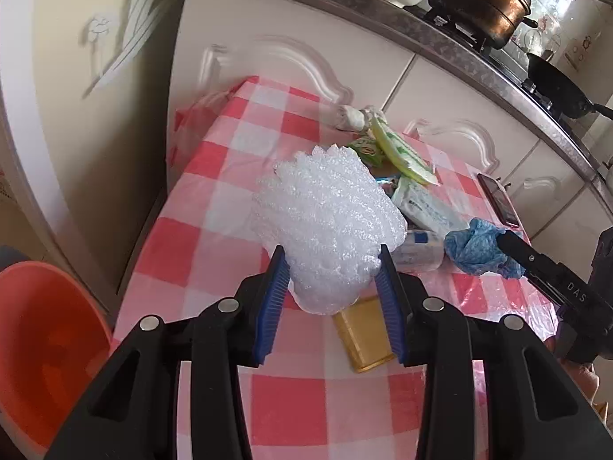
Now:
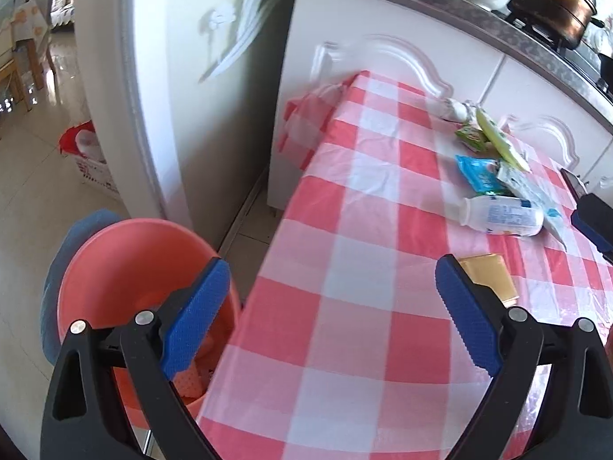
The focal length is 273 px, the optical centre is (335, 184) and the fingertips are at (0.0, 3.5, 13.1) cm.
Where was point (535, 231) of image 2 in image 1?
[435, 267]
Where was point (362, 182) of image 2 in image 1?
[221, 221]
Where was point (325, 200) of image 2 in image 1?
[177, 247]
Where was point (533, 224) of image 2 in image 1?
[431, 261]
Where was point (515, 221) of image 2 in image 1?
[406, 260]
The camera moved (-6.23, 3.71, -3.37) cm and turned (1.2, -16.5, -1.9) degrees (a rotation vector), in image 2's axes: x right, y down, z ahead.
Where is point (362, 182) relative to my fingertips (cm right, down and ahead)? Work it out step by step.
Same point in image 1: (221, 221)
Lens distortion: too large to triangulate
Estimated depth ≈ 28.0 cm
Right of the camera = (x − centre x) × depth ÷ focal length = (362 − 335) × 28.0 ÷ 273 = 2.8 cm
Down from the camera = (y − centre y) × depth ÷ focal length = (182 − 184) × 28.0 ÷ 273 = -0.2 cm
From the fingertips = (right, down, depth) − fingertips = (2.8, -0.2, 28.0) − (0.0, 3.5, 13.1) = (2.8, -3.7, 14.9) cm
Is that point where the fingertips would close? no
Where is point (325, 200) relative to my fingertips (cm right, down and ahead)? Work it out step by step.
Same point in image 1: (177, 247)
Lens distortion: too large to triangulate
Estimated depth ≈ 25.3 cm
Right of the camera = (x − centre x) × depth ÷ focal length = (325 − 335) × 25.3 ÷ 273 = -0.9 cm
Down from the camera = (y − centre y) × depth ÷ focal length = (200 − 184) × 25.3 ÷ 273 = 1.5 cm
From the fingertips = (right, down, depth) − fingertips = (-0.9, 1.5, 25.3) − (0.0, 3.5, 13.1) = (-0.9, -2.0, 12.2) cm
Is that point where the fingertips would close? no
